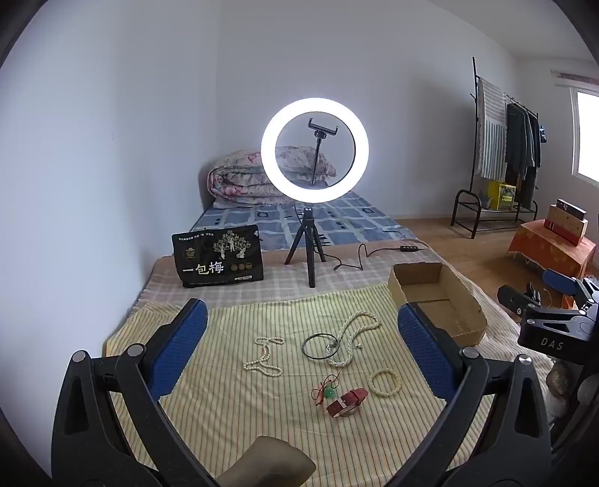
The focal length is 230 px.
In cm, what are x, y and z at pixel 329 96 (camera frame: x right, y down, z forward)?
(22.8, -108.6, 155.6)

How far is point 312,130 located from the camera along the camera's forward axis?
165.2 centimetres

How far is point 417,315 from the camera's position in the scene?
0.091m

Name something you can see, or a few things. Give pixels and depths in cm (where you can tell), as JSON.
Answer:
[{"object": "black ring", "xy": [320, 346]}, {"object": "striped yellow cloth", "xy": [243, 412], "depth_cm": 27.3}]

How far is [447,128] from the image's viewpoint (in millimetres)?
1728

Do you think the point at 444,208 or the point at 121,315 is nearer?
the point at 121,315

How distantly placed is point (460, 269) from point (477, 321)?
3.474 feet

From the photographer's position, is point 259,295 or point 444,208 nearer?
point 259,295

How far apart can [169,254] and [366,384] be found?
0.770 metres

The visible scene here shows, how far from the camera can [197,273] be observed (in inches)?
22.12

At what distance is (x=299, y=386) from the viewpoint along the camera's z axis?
324mm

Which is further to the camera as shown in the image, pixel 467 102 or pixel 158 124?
pixel 467 102

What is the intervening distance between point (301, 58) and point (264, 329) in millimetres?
1834

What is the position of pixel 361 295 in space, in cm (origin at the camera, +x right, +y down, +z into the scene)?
(15.2, 14.6, 54.6)

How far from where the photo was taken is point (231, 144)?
160.7 cm

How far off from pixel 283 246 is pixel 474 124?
2.436 meters

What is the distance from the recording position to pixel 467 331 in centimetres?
37.9

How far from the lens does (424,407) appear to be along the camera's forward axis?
10.02 inches
